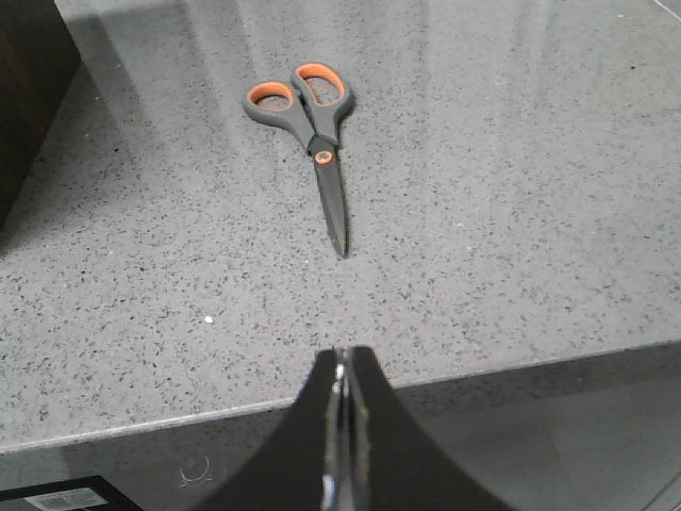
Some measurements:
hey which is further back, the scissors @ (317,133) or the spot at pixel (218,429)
The scissors @ (317,133).
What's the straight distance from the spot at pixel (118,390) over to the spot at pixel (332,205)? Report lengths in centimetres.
14.7cm.
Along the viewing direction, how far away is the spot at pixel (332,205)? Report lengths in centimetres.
30.6cm.
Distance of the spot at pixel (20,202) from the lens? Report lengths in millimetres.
346mm.
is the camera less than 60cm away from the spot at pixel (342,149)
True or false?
True.
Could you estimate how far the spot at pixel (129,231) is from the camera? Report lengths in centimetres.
31.8cm.
